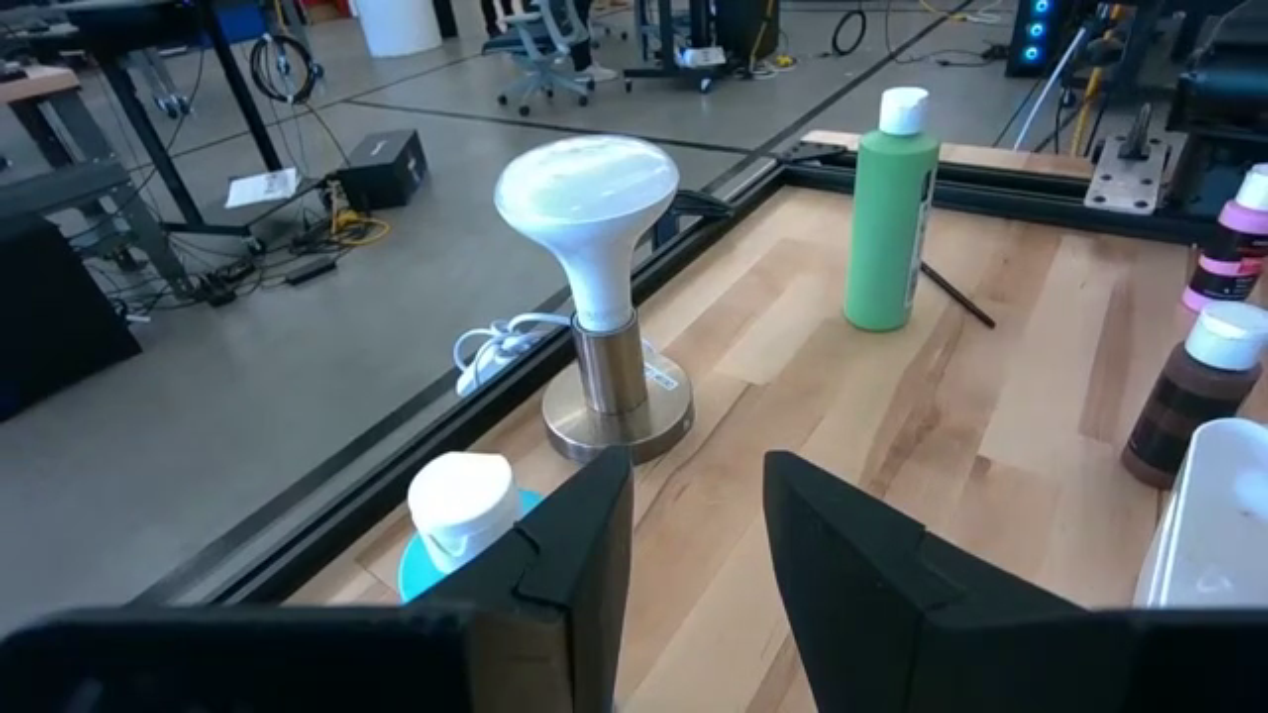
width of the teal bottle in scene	4.6 centimetres
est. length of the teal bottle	16.3 centimetres
